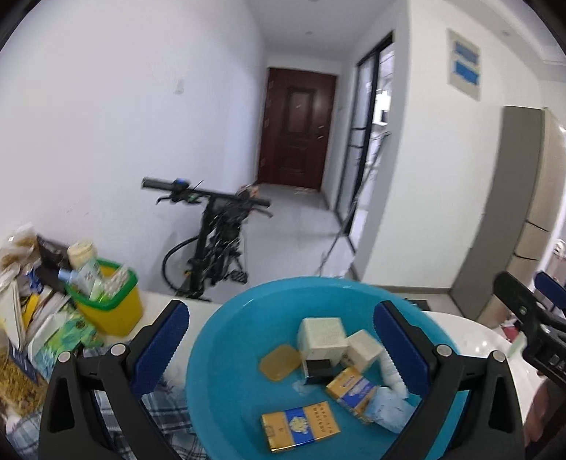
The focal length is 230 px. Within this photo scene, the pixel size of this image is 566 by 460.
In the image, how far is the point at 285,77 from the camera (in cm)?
325.9

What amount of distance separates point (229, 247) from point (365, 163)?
5.621 ft

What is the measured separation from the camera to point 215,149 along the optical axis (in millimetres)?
1709

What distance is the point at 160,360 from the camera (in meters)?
0.072

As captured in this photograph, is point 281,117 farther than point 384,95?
Yes

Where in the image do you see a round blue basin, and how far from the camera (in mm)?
(223,341), 234 mm

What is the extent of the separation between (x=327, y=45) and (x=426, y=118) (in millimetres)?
2384

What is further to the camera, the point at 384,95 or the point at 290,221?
the point at 290,221

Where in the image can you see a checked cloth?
(164,411)

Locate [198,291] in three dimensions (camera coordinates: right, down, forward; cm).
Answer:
(-33.0, 23.9, 81.5)

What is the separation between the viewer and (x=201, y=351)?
0.199 m

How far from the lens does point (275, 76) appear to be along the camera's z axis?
325.3 cm

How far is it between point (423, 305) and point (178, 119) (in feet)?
6.779

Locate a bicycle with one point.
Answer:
(215,238)

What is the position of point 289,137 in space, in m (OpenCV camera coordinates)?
(0.112, -1.629, 3.730)

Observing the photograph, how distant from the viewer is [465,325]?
0.377 m

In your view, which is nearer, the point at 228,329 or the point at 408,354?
the point at 408,354

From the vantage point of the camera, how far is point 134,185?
764 millimetres

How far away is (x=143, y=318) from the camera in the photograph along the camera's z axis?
327mm

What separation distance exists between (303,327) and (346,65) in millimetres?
3771
